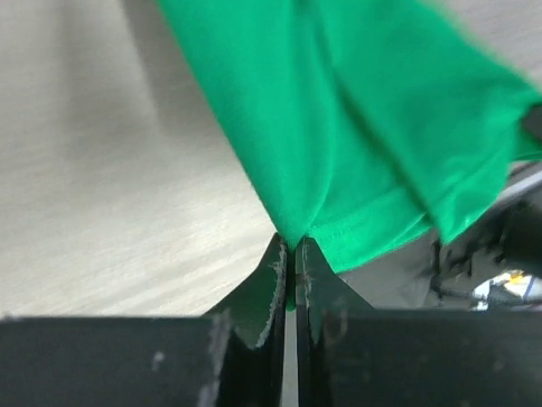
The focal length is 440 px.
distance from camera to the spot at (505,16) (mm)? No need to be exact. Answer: approximately 330 mm
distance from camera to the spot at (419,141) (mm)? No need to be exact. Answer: approximately 216 mm
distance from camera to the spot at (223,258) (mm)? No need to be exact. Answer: approximately 278 mm
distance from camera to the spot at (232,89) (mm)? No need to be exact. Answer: approximately 209 mm
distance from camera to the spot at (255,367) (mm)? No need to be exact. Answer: approximately 47 mm
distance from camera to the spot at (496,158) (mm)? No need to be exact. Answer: approximately 217 mm
